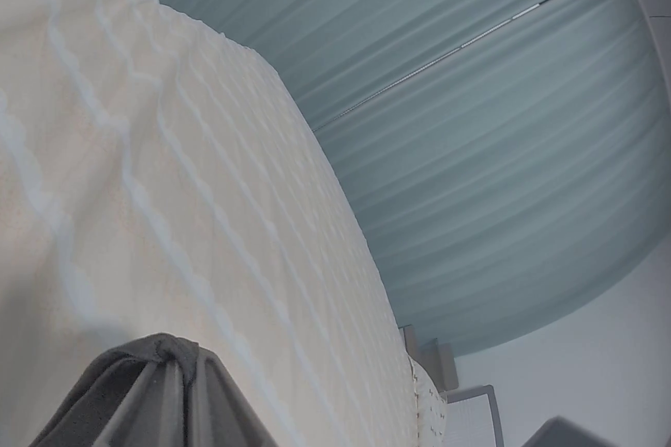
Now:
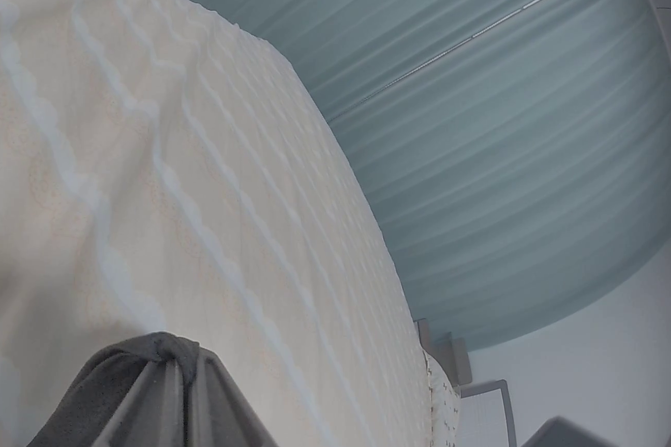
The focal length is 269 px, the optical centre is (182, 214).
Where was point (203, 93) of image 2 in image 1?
[180, 106]
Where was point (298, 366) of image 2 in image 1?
[270, 379]
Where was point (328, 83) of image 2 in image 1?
[315, 92]
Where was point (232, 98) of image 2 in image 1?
[211, 110]
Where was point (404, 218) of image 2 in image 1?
[389, 226]
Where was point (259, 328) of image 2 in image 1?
[229, 343]
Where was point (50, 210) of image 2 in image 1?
[14, 229]
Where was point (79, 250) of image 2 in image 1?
[42, 269]
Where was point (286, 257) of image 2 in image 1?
[260, 270]
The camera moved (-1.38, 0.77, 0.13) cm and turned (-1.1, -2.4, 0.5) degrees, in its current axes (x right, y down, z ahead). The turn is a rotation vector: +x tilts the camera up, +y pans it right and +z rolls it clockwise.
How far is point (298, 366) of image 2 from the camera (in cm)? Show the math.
Match in image 1: (270, 379)
Lens distortion: too large to triangulate
Depth ≈ 20.2 cm
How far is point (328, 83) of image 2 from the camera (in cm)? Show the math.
Match in image 1: (315, 92)
Lens distortion: too large to triangulate
Depth ≈ 109.0 cm
